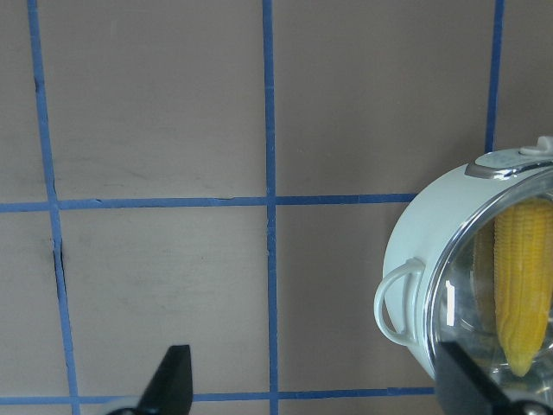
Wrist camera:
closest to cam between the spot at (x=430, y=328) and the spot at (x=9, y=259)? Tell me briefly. The spot at (x=430, y=328), by the look of it.
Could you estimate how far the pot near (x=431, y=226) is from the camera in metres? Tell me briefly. About 0.347 metres from the camera.
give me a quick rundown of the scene A grey surface is marked into a grid with blue tape lines. A white pot with a clear lid sits at the right edge, partly out of frame, with a yellow corn cob visible inside. Dark gripper tips show along the bottom edge.
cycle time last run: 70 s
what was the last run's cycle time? 70 s
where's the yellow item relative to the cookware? The corn is inside the white pot, under the clear lid.
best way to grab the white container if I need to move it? Grip it by the loop handle on its side and keep it level so nothing inside shifts.
